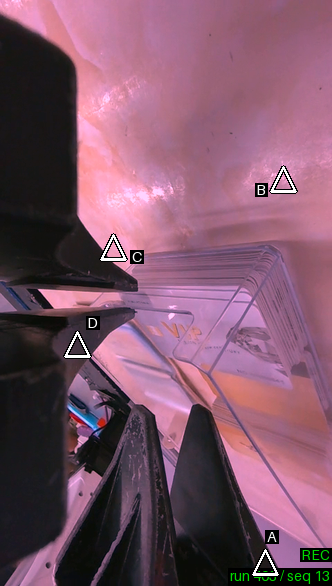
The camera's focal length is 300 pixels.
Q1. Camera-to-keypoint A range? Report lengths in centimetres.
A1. 13

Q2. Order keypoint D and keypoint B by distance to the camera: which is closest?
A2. keypoint D

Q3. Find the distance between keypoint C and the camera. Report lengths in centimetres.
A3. 20

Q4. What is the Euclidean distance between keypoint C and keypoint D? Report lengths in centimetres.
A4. 13

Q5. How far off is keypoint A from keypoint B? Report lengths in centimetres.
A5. 16

